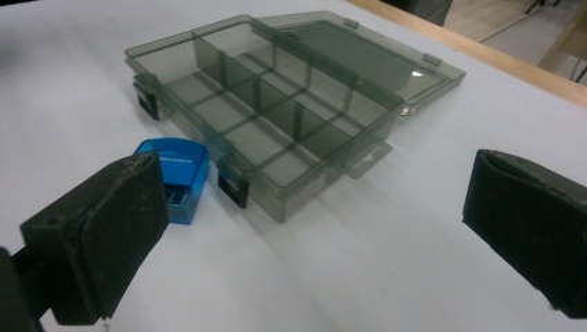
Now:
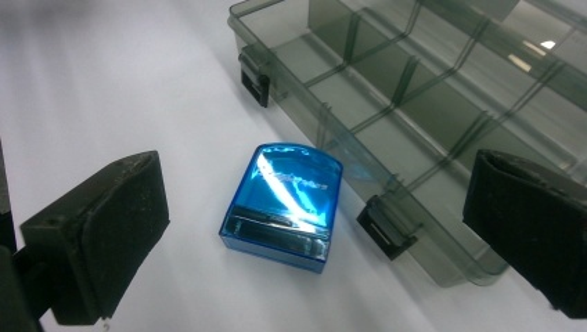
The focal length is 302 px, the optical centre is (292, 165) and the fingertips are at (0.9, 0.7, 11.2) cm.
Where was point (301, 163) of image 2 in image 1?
[174, 149]
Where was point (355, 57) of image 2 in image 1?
[231, 84]
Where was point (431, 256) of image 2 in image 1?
[265, 199]
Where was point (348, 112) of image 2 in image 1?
[222, 120]
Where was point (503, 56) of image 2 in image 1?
[327, 73]
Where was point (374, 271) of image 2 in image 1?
[231, 220]
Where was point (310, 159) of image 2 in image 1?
[181, 146]
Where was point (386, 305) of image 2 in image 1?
[238, 240]
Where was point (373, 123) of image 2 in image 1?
[241, 126]
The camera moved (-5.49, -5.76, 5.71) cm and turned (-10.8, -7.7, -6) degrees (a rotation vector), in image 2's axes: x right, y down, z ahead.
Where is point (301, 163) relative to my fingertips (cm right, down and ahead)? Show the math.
Same point in image 1: (174, 149)
Lens distortion: small
Corrected for the turn = (174, 149) rotated by (10.8, 7.7, 6) degrees = (221, 82)
Disparity in y = 82 - 163 = -81 px
Pixels from centre = 82 - 165 = -83 px
Depth = (focal length * move down - pixels from centre * move ahead) / disparity = (302 * (-5.76) - (-83) * 5.71) / (-81) = (-1739.52 - (-473.93)) / (-81) = -1265.59 / (-81) = 15.6 cm
Right of the camera = (x - centre x) * depth / focal length = (301 - 292) * 15.6 / 302 = 0.5 cm
Down from the camera = (y - centre y) * depth / focal length = (163 - 165) * 15.6 / 302 = -0.1 cm
From the fingertips = (right, down, depth) - fingertips = (0.5, -0.1, 15.6) - (0.9, 0.7, 11.2) = (-0.4, -0.8, 4.4) cm
If I closed now, would that point be between the fingertips? no
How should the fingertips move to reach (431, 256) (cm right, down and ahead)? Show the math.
Same point in image 1: (265, 199)
Lens distortion: small
Corrected for the turn = (265, 199) rotated by (10.8, 7.7, 6) degrees = (305, 141)
Disparity in x = 305 - 431 = -126 px
Pixels from centre = 305 - 292 = 13 px
Depth = (focal length * move right - pixels from centre * move ahead) / disparity = (302 * (-5.49) - 13 * 5.71) / (-126) = (-1657.98 - 74.23) / (-126) = -1732.21 / (-126) = 13.7 cm
Right of the camera = (x - centre x) * depth / focal length = (431 - 292) * 13.7 / 302 = 6.3 cm
Down from the camera = (y - centre y) * depth / focal length = (256 - 165) * 13.7 / 302 = 4.1 cm
From the fingertips = (right, down, depth) - fingertips = (6.3, 4.1, 13.7) - (0.9, 0.7, 11.2) = (5.4, 3.4, 2.5) cm
If I closed now, would that point be between the fingertips? no
